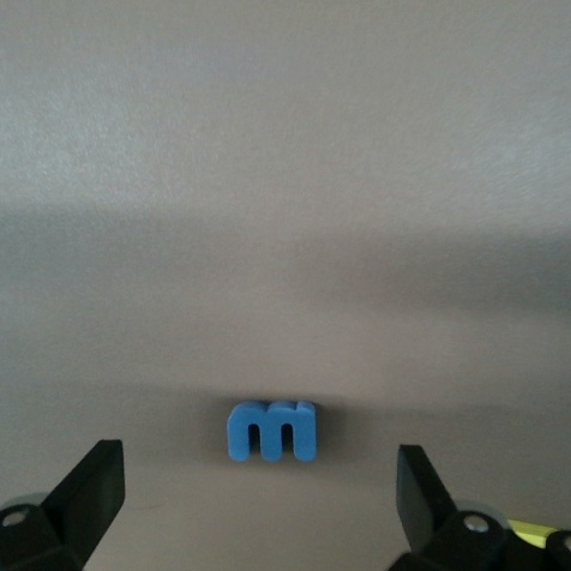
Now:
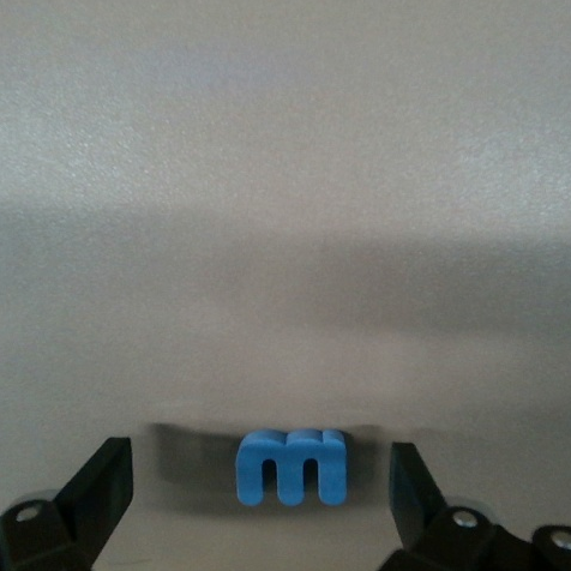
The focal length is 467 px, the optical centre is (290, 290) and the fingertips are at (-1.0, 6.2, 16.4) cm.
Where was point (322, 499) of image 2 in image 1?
[296, 456]
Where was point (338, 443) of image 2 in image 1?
[309, 411]
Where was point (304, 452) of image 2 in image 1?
[281, 419]
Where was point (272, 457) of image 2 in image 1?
[256, 422]
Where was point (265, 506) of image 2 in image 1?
[252, 461]
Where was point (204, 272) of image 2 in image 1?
[198, 266]
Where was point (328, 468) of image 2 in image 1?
[300, 431]
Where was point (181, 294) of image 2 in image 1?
[179, 285]
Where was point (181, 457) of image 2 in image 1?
[179, 419]
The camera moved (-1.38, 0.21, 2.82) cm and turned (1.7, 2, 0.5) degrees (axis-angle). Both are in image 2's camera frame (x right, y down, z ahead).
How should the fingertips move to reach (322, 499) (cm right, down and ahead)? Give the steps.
In image 1: (296, 456)
Lens distortion: small
Corrected for the turn = (296, 456) rotated by (-1.7, -2, -0.5) degrees = (281, 472)
Shift in x = 281 - 322 = -41 px
Pixels from centre = 281 - 290 = -9 px
Depth = (focal length × move right - pixels from centre × move ahead) / shift = (467 × (-1.38) - (-9) × 2.82) / (-41) = (-644.46 - (-25.38)) / (-41) = -619.08 / (-41) = 15.1 cm
Right of the camera = (x - centre x) × depth / focal length = (322 - 290) × 15.1 / 467 = 1.0 cm
Down from the camera = (y - centre y) × depth / focal length = (499 - 290) × 15.1 / 467 = 6.8 cm
Offset = (right, down, depth) - fingertips = (1.0, 6.8, 15.1) - (-1.0, 6.2, 16.4) = (2.0, 0.6, -1.3) cm
Between the fingers? maybe
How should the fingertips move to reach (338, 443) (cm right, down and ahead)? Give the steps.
In image 1: (309, 411)
Lens distortion: small
Corrected for the turn = (309, 411) rotated by (-1.7, -2, -0.5) degrees = (294, 426)
Shift in x = 294 - 338 = -44 px
Pixels from centre = 294 - 290 = 4 px
Depth = (focal length × move right - pixels from centre × move ahead) / shift = (467 × (-1.38) - 4 × 2.82) / (-44) = (-644.46 - 11.28) / (-44) = -655.74 / (-44) = 14.9 cm
Right of the camera = (x - centre x) × depth / focal length = (338 - 290) × 14.9 / 467 = 1.5 cm
Down from the camera = (y - centre y) × depth / focal length = (443 - 290) × 14.9 / 467 = 4.9 cm
Offset = (right, down, depth) - fingertips = (1.5, 4.9, 14.9) - (-1.0, 6.2, 16.4) = (2.5, -1.3, -1.5) cm
Between the fingers? maybe
